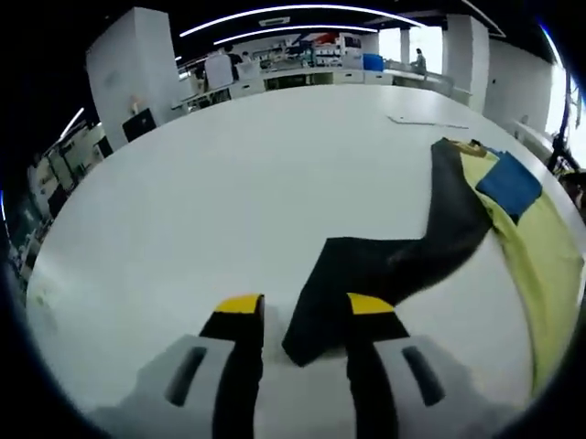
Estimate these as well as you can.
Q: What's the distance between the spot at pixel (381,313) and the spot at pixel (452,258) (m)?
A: 0.103
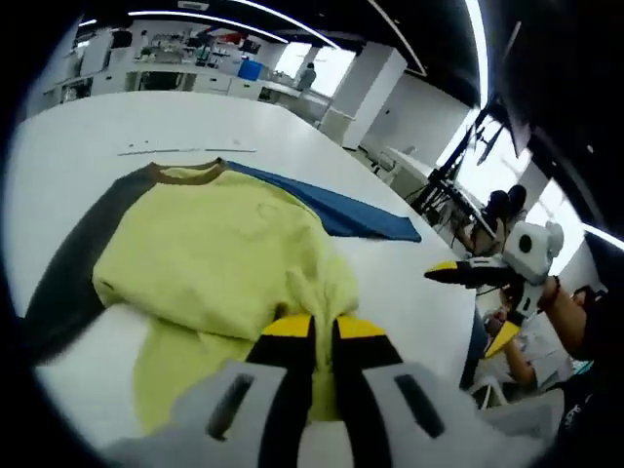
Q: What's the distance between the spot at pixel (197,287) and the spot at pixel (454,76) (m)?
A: 5.225
